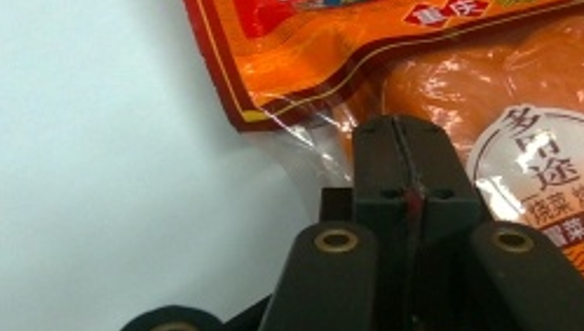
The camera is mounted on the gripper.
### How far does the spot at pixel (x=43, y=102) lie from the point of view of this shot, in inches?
5.3

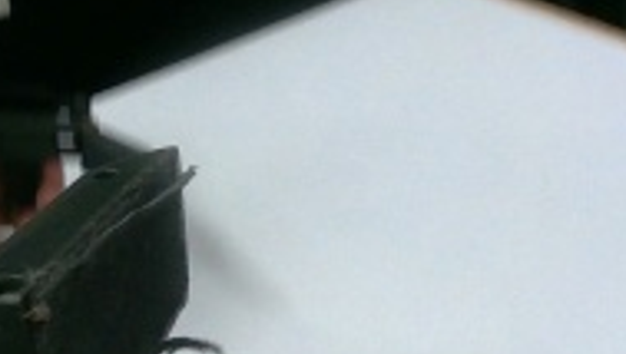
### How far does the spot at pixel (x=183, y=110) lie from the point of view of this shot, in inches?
23.0

